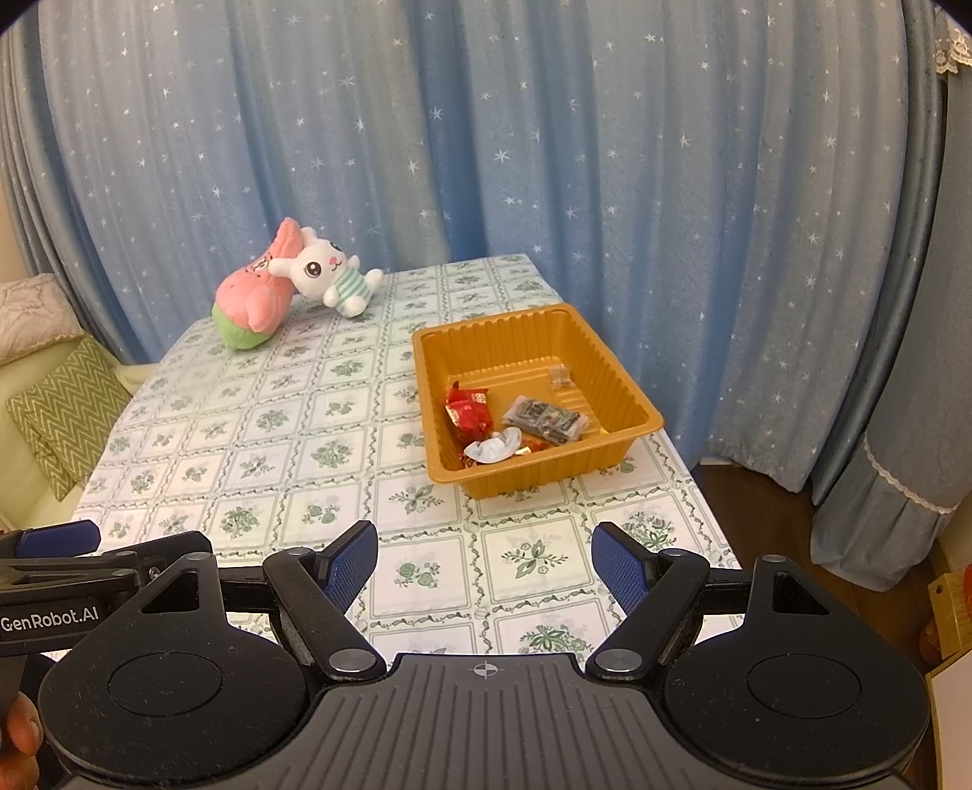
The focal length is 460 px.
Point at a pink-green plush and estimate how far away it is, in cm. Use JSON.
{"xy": [251, 305], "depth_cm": 65.5}
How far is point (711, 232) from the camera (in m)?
0.801
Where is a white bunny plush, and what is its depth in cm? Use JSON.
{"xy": [322, 273], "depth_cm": 70.0}
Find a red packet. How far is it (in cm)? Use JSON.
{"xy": [467, 409], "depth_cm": 45.7}
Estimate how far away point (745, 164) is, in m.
0.749
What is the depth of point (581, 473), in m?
0.431
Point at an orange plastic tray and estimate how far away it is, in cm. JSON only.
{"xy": [508, 355], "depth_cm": 58.7}
